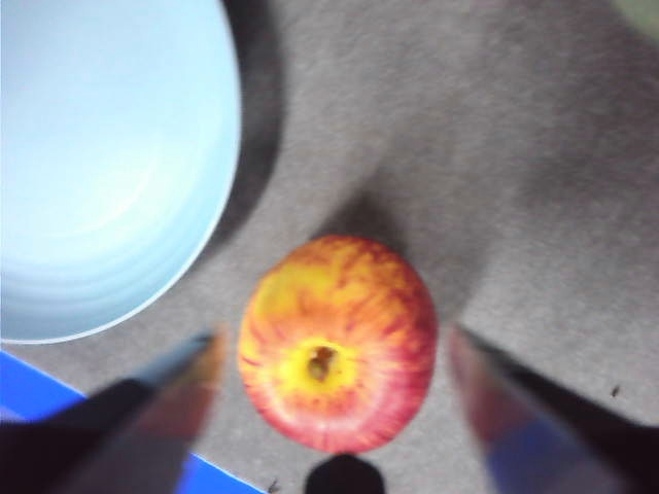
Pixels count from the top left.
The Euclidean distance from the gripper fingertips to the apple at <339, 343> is 0.3cm.
